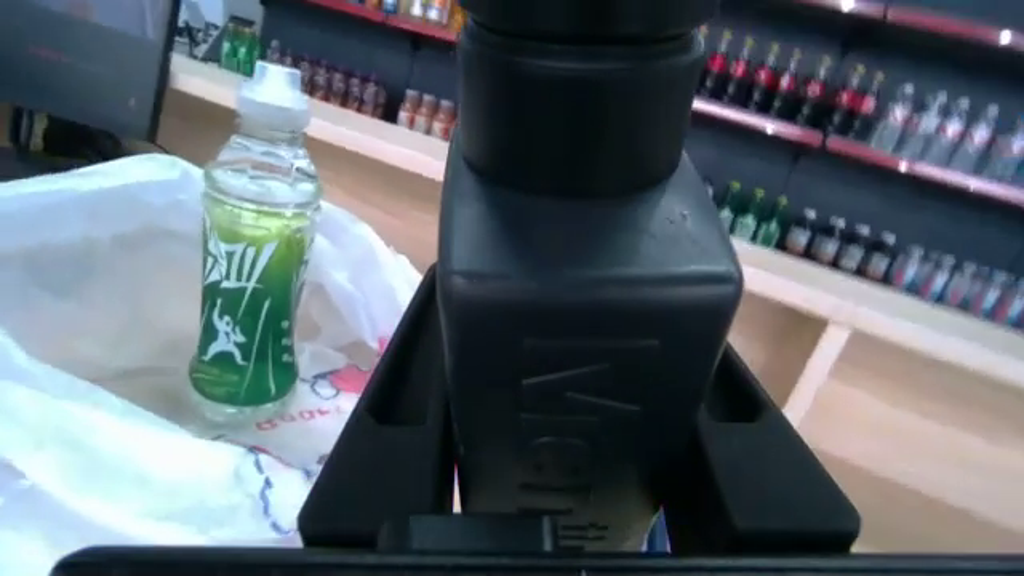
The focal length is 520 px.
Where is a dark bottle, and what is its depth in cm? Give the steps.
Pixel: (765, 77)
Opposite edges: (758, 111), (775, 43)
Apparent size = sqrt((775 - 758)**2 + (111 - 43)**2) = 70 px
Actual size ~ 24.2 cm
Distance from the camera = focal length * actual size / apparent size = 520 * 24.2 / 70 = 179.8 cm
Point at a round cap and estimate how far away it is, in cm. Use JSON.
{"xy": [272, 98], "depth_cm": 29.4}
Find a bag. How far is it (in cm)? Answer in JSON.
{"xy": [122, 474], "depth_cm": 25.2}
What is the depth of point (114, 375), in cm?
36.1
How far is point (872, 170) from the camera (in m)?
1.77
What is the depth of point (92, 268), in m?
0.33
